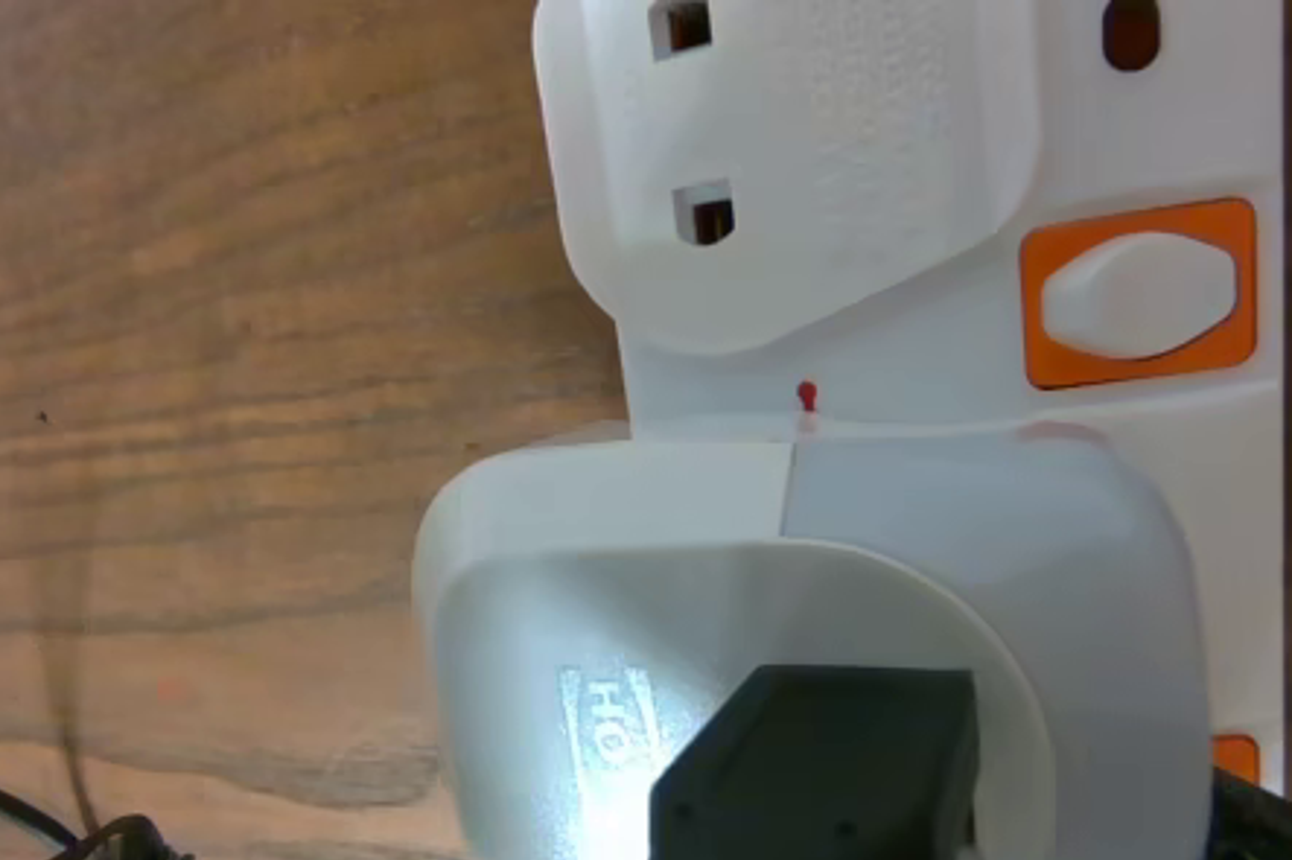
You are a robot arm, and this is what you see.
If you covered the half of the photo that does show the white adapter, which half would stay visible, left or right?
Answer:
left
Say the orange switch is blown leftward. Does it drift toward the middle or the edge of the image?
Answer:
the middle
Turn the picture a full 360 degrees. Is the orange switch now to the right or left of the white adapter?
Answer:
right
